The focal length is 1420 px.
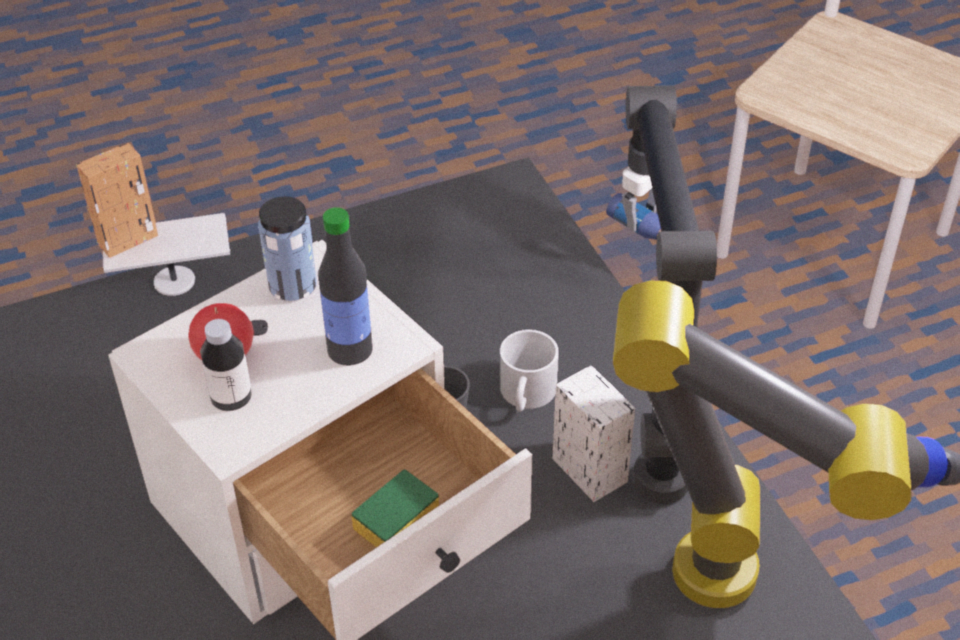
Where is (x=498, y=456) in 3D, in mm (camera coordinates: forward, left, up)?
(1804, -23, -173)

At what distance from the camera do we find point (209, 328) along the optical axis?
1710 mm

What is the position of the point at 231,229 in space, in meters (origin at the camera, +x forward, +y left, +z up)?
(3.412, 0.596, 0.217)

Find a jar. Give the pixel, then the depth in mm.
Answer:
(287, 248), 1841 mm

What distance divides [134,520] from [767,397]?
962 millimetres

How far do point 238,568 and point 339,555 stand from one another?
0.468 feet

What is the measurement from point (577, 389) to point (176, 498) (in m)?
0.572

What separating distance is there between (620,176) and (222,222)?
1.425 metres

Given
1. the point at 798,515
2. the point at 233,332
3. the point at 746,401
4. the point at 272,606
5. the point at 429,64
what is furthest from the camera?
the point at 429,64

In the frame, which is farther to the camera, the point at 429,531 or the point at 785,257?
the point at 785,257

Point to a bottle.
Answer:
(344, 294)

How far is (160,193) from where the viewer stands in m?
3.507

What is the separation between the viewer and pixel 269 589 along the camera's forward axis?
188.4cm

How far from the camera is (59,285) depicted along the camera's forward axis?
3282mm

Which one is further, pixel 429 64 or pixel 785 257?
pixel 429 64

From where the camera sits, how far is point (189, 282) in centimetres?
238.4

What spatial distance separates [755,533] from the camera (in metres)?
1.824

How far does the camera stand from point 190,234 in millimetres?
2337

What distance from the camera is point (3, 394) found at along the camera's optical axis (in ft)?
7.292
